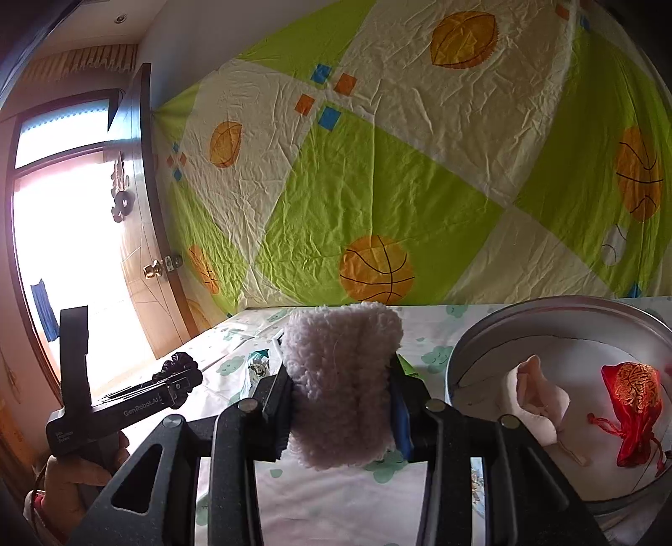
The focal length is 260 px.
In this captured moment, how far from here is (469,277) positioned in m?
0.409

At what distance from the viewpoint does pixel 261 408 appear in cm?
7.7

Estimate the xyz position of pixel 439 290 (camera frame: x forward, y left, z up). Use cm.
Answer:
(44.5, -18.3, -0.2)

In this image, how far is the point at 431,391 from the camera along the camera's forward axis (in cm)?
25.9

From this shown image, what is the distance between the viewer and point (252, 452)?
63 mm

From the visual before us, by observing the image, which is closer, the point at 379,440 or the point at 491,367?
the point at 379,440

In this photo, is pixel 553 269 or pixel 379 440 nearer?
pixel 379 440

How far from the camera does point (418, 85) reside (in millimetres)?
295

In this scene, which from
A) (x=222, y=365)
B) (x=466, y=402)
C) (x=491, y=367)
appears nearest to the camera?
(x=466, y=402)

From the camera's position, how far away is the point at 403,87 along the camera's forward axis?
1.008 feet

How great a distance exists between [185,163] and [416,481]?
89.0 centimetres

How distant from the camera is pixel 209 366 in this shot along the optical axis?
0.433 m

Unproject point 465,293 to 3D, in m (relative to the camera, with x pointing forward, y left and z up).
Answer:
(0.425, -0.227, -0.007)

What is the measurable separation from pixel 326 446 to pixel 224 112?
69.9cm

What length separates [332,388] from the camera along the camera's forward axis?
95 millimetres

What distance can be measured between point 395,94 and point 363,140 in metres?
0.101

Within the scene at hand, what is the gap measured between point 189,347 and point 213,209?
14.49 inches

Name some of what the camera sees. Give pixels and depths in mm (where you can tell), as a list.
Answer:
- red pouch (634, 412)
- tin (483, 336): 251 mm
- folded pale cloth (542, 399): 161 mm
